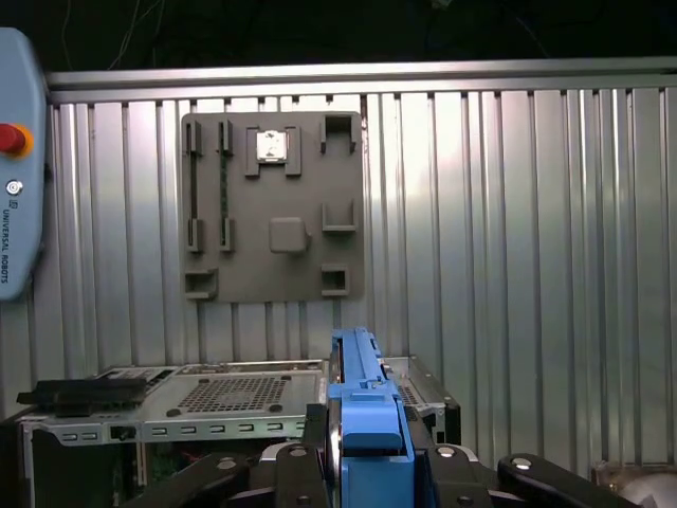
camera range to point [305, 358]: 49 cm
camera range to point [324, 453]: 12 cm
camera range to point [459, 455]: 11 cm
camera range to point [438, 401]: 34 cm
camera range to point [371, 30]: 132 cm
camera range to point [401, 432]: 13 cm
